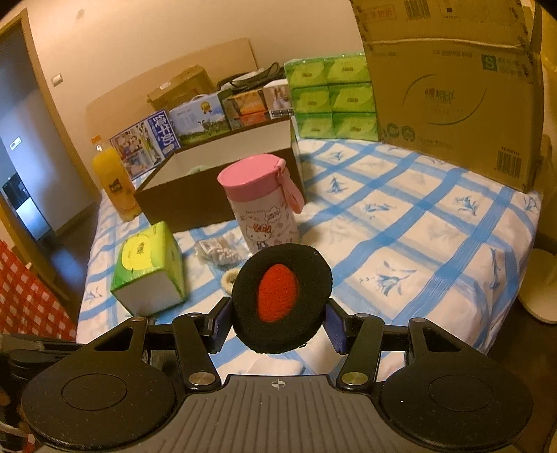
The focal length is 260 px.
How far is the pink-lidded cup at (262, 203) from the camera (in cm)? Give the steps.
Real span: about 9.6 cm
Opposite edges: (235, 216), (297, 188)
Span in pixels = sqrt((297 - 235)^2 + (216 - 188)^2) = 68 px
Distance = focal length * real span / span in pixels = 260 * 9.6 / 68 = 36.7 cm
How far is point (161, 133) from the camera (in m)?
1.00
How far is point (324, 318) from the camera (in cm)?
12.0
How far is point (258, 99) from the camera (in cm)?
86.1
